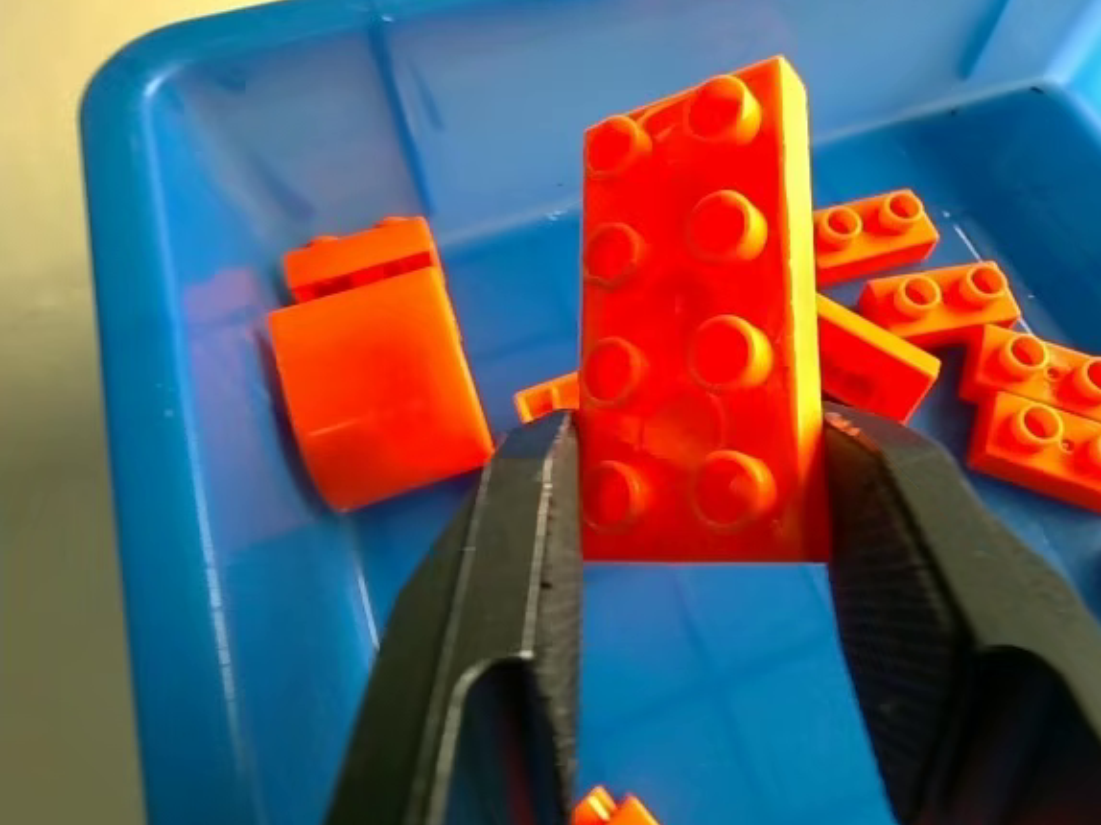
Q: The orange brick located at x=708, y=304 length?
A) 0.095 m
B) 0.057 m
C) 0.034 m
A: B) 0.057 m
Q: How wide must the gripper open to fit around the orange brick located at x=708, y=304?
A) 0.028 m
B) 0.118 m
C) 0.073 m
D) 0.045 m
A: A) 0.028 m
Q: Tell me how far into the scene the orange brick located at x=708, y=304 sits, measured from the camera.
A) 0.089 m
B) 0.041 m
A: A) 0.089 m
